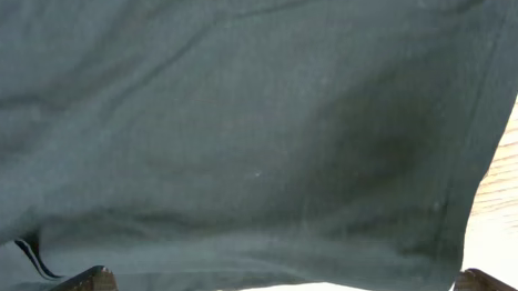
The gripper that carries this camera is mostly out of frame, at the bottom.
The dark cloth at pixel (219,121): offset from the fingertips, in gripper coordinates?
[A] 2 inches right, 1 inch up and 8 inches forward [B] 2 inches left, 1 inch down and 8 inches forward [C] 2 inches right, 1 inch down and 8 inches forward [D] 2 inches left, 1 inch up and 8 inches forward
B
